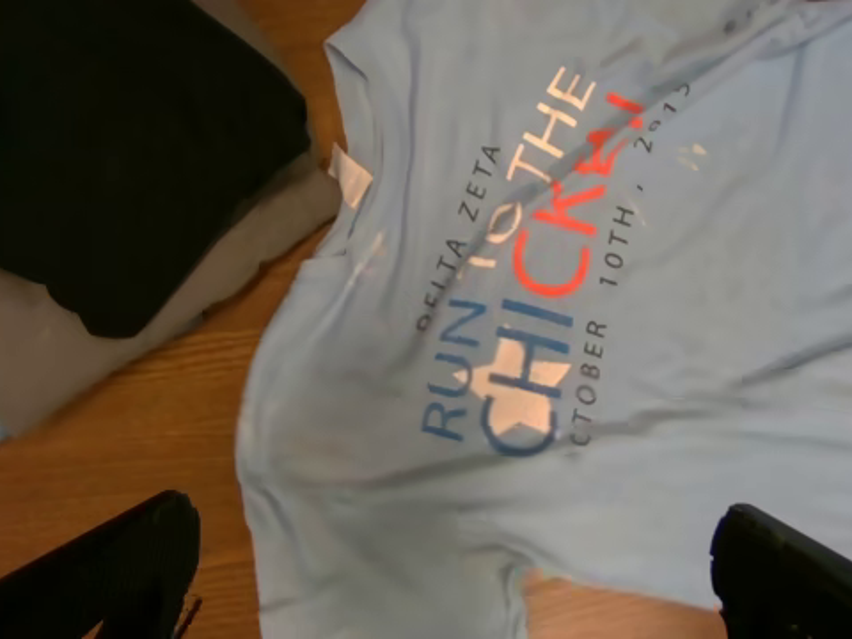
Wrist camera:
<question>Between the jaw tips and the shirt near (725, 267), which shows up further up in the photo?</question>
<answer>the shirt near (725, 267)</answer>
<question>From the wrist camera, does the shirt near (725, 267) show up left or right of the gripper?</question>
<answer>right</answer>
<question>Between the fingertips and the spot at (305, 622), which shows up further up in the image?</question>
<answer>the fingertips</answer>
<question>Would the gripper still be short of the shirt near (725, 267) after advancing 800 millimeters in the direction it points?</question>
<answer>no</answer>
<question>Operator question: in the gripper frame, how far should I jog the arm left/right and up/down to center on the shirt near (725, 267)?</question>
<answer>right: 199 millimeters, down: 82 millimeters</answer>
